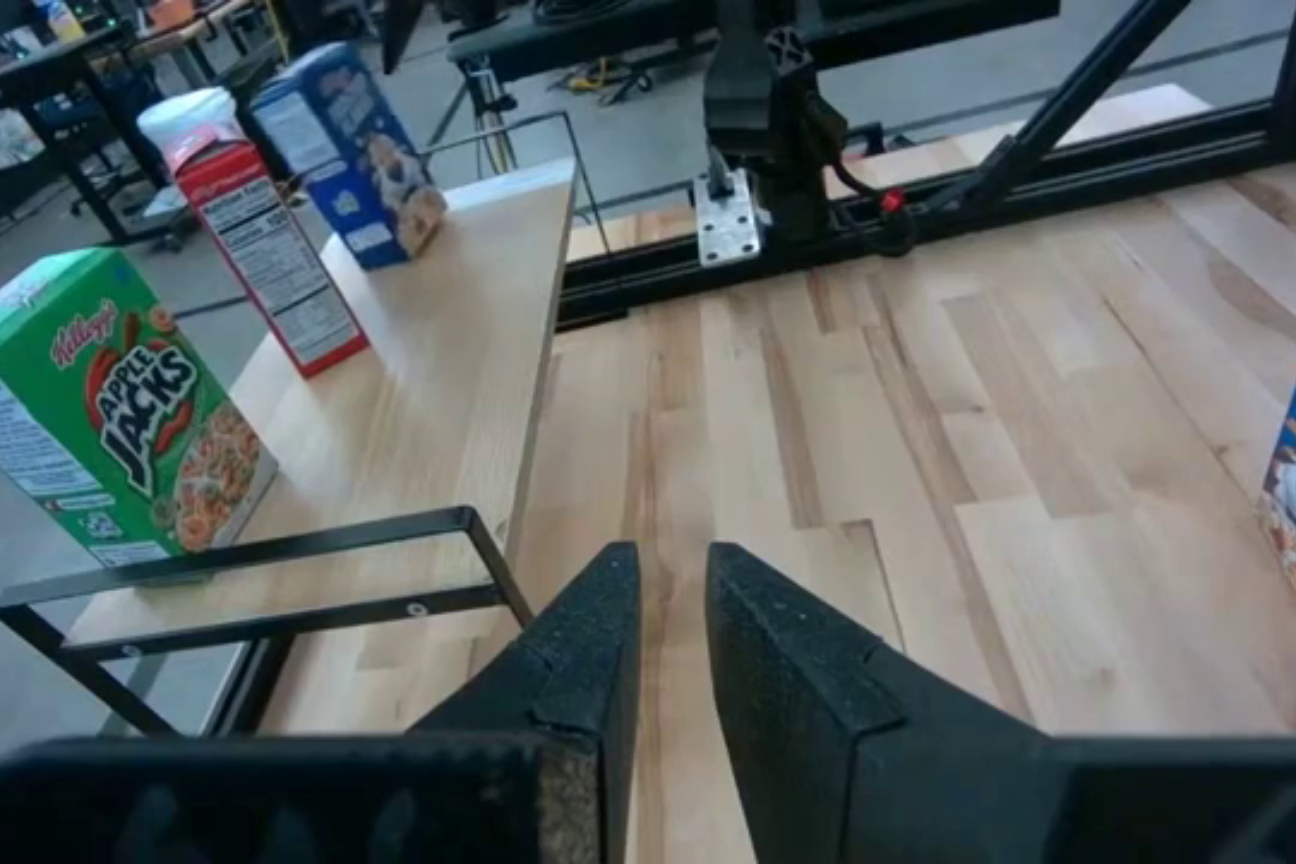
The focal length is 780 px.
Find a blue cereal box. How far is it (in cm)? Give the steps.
Location: (325, 118)
Endpoints: (308, 191), (399, 128)
Size in the image = sqrt((399 - 308)^2 + (191 - 128)^2) = 111 px
Physical size ≈ 6.9 cm
Depth = focal length * physical size / size in the image = 780 * 6.9 / 111 = 48.5 cm
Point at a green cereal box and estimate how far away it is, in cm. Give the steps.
Location: (63, 375)
Endpoints: (23, 488), (193, 351)
Size in the image = sqrt((193 - 23)^2 + (488 - 351)^2) = 218 px
Physical size ≈ 8.0 cm
Depth = focal length * physical size / size in the image = 780 * 8.0 / 218 = 28.6 cm
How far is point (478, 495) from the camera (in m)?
0.315
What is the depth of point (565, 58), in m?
0.975
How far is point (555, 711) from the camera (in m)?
0.061
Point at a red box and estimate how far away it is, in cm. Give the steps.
Location: (219, 169)
Endpoints: (232, 266), (298, 227)
Size in the image = sqrt((298 - 232)^2 + (266 - 227)^2) = 77 px
Physical size ≈ 3.8 cm
Depth = focal length * physical size / size in the image = 780 * 3.8 / 77 = 38.5 cm
